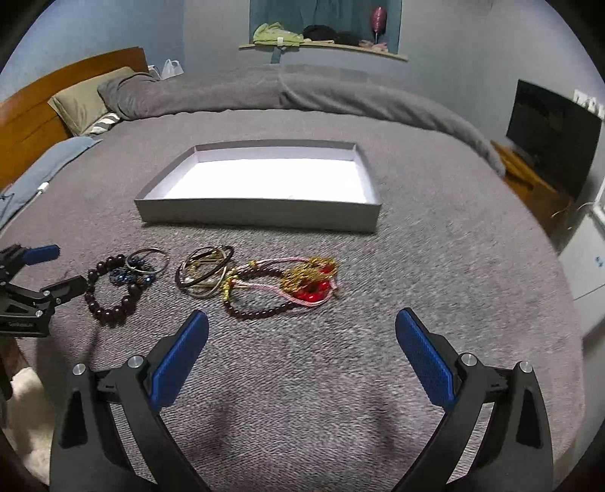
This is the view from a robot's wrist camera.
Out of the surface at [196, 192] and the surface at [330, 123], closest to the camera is the surface at [196, 192].
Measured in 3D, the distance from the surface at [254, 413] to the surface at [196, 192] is 294 mm.
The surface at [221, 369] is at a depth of 153 mm.
